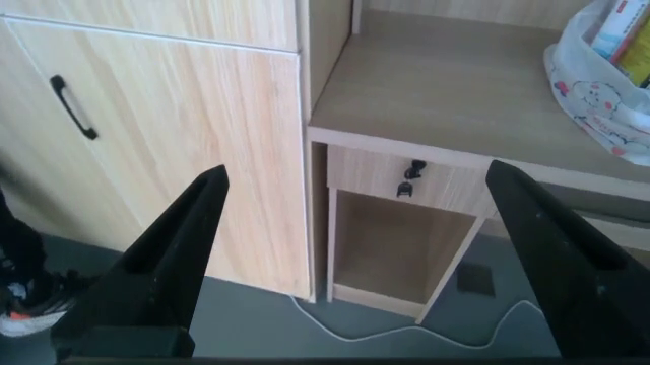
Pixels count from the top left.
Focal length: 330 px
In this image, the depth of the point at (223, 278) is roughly 99.7 cm.
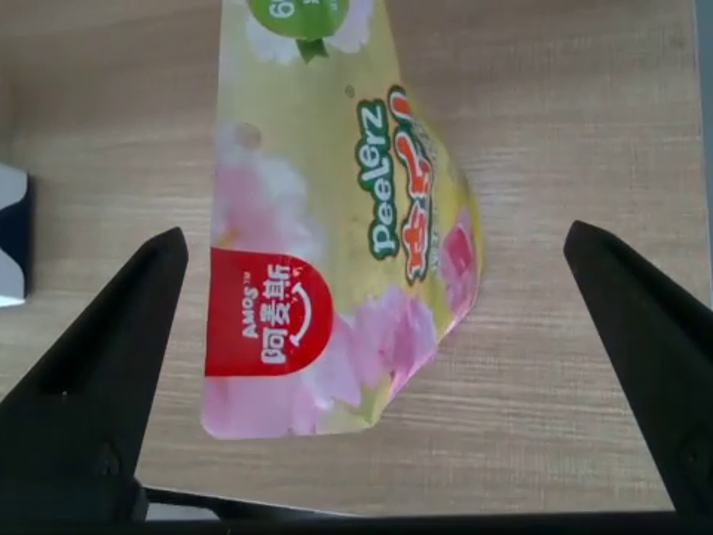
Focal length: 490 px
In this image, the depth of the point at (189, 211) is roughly 35.5 cm.
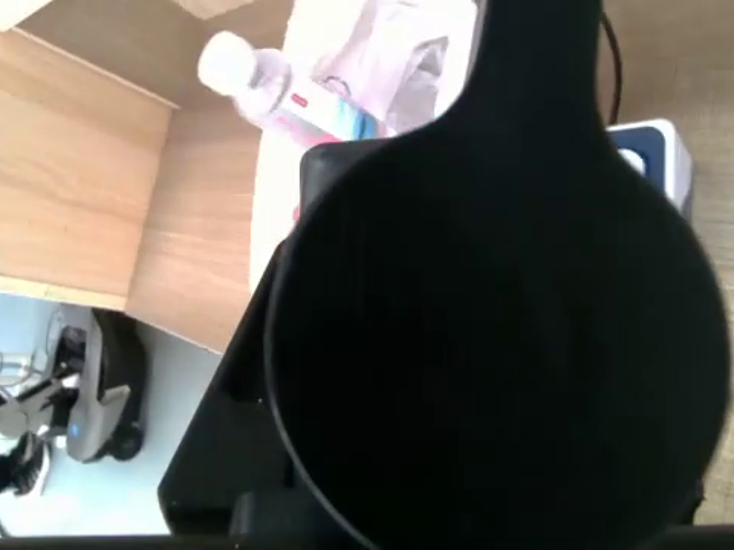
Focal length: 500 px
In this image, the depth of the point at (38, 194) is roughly 66.4 cm.
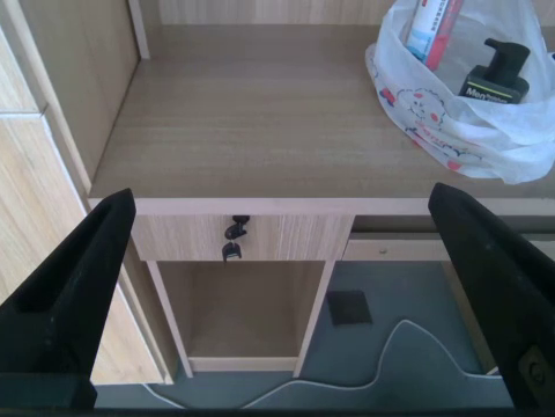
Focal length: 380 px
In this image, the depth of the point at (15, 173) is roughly 38.4 cm.
